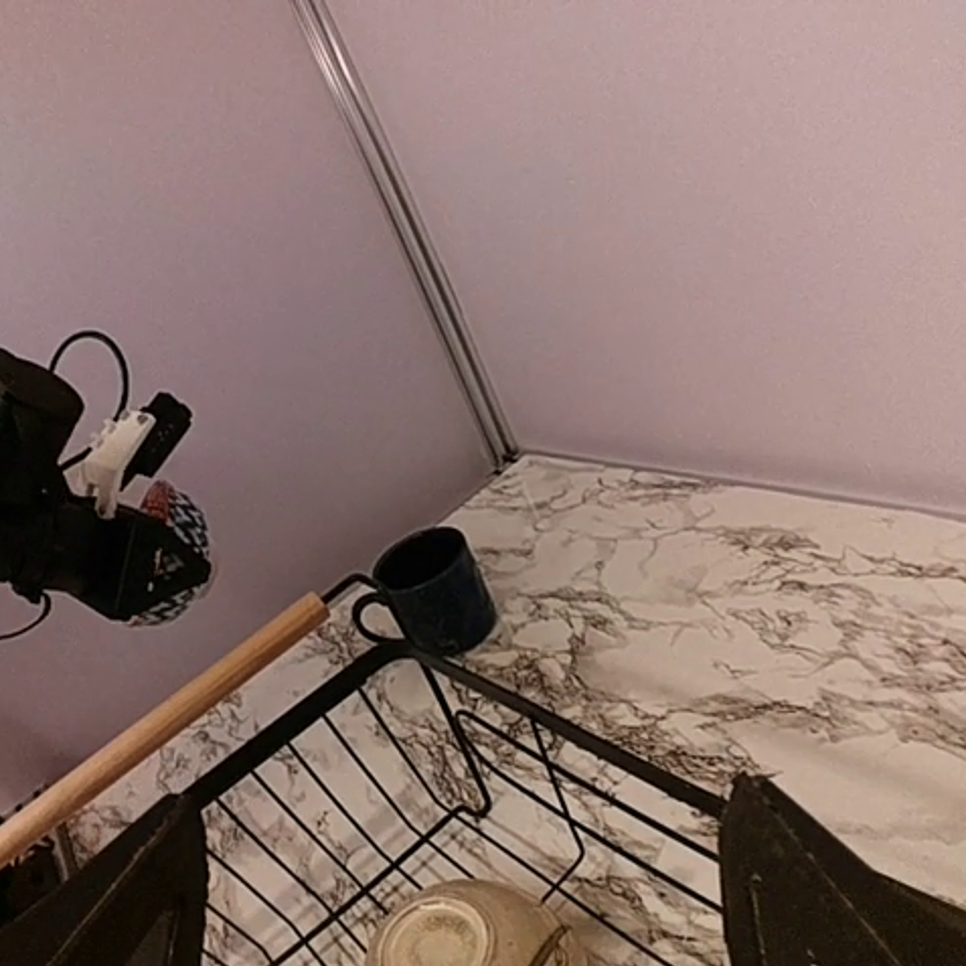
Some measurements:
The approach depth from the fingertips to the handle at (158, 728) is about 17.6 cm.
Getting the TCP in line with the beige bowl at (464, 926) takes 0.5 cm right and 22.5 cm down.
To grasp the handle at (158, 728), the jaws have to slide left.
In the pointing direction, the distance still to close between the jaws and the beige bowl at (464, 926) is 10.2 cm.
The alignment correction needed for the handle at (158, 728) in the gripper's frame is 15.2 cm left and 17.0 cm down.
